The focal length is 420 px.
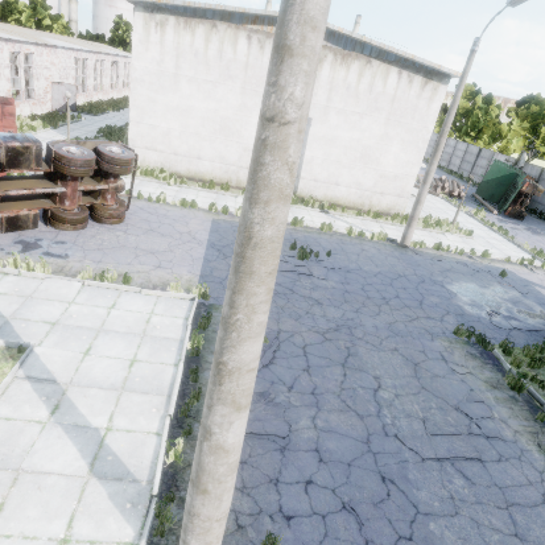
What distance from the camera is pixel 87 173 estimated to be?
45.8 feet

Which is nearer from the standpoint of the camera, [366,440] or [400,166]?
[366,440]

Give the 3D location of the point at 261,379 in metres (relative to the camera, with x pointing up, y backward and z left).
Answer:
(-2.42, -9.41, 0.24)

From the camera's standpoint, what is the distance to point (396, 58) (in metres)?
22.3

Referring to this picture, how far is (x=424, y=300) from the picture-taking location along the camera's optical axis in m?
15.3

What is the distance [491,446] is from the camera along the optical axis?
8.88m

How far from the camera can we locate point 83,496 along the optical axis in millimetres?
6119

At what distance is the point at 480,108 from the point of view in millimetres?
53638

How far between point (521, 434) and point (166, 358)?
26.9 ft

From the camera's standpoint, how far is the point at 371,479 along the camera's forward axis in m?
7.45

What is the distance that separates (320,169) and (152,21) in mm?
11170

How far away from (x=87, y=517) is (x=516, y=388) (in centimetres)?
1037

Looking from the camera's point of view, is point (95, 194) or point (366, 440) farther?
point (95, 194)

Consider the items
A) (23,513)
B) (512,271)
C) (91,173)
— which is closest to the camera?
(23,513)

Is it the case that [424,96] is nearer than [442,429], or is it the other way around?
[442,429]

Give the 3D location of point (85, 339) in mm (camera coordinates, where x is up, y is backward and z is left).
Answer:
(-1531, -9458, 4227)

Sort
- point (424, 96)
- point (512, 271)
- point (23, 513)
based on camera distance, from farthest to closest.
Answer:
1. point (424, 96)
2. point (512, 271)
3. point (23, 513)

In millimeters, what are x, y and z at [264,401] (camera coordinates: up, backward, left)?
(-2724, -8756, 164)

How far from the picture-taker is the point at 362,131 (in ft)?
77.8

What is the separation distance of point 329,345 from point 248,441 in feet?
13.9

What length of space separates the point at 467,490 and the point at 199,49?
21856 millimetres

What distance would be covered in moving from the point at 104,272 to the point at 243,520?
8555mm

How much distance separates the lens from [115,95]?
5350cm
